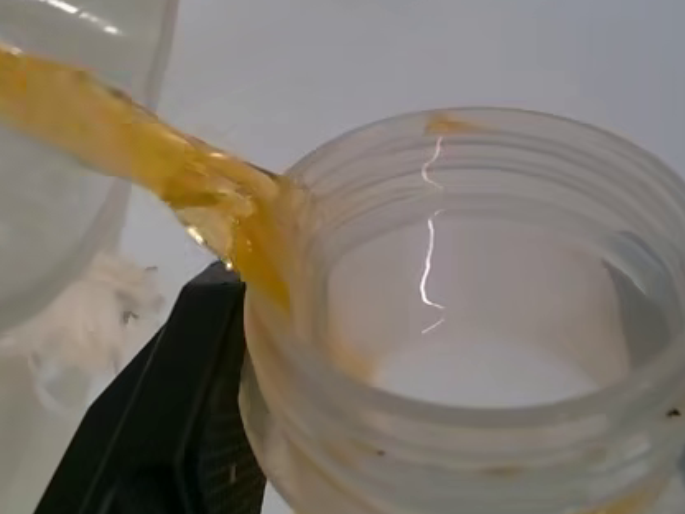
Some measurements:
From the lens, the spot at pixel (234, 297) is about 0.076 meters away.
Along the camera's viewing axis, the spot at pixel (654, 504) is 0.068 meters out.
The actual distance between the spot at pixel (654, 504) and the spot at pixel (671, 460) is close to 0.005 meters.
